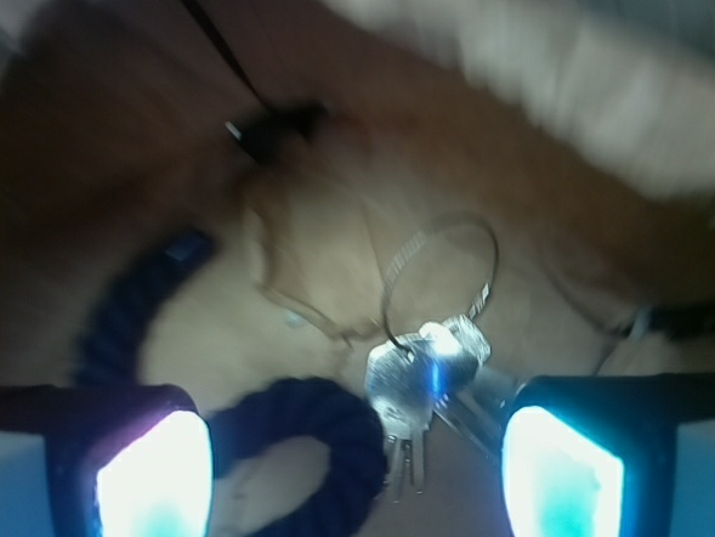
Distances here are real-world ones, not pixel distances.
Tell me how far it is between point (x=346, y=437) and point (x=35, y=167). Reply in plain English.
About 4.3 inches.

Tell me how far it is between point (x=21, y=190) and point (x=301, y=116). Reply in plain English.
About 3.7 inches.

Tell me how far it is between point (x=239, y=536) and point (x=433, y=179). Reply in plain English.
About 5.6 inches.

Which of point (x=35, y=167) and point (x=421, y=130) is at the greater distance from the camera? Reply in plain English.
Farther: point (x=421, y=130)

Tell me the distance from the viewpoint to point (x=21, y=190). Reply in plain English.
The depth is 3.5 inches.

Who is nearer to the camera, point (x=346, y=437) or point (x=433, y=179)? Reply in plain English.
Point (x=346, y=437) is in front.

